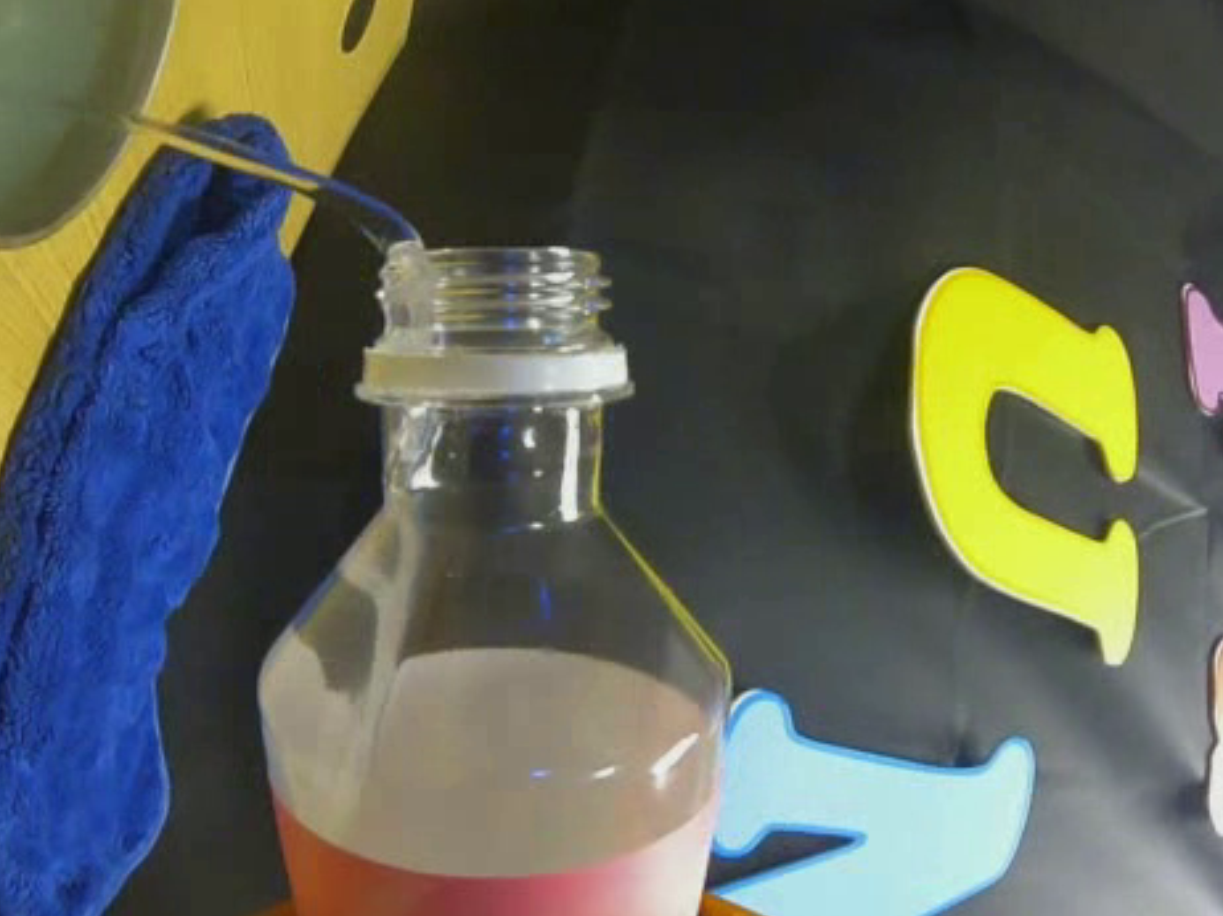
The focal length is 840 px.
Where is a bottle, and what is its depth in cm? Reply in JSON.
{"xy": [493, 668], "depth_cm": 8.6}
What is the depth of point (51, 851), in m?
0.28
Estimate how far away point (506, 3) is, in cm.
62.0
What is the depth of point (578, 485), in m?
0.09
